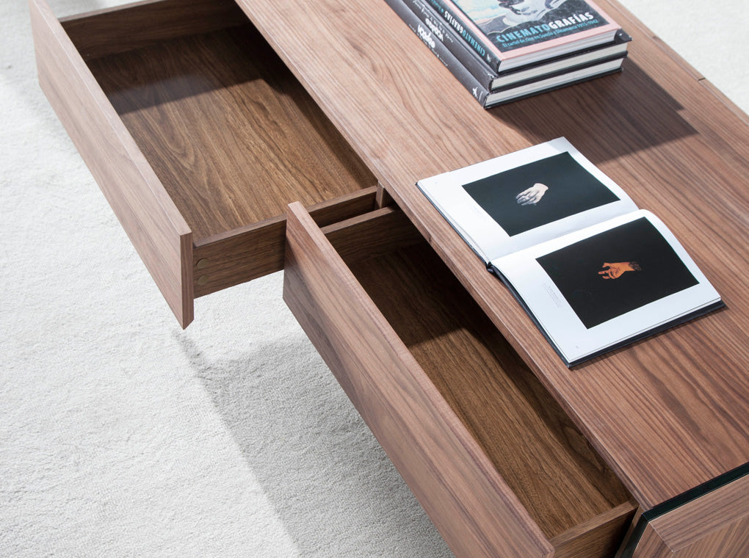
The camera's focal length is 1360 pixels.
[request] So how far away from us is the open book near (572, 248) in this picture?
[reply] ~1.65 m
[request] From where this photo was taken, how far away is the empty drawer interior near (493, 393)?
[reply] ~1.77 m
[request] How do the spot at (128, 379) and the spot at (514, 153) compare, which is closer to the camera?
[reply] The spot at (514, 153)
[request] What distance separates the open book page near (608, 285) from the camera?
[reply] ~1.62 m
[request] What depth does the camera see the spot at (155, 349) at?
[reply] ~2.10 m
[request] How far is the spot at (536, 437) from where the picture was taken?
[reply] ~1.73 m
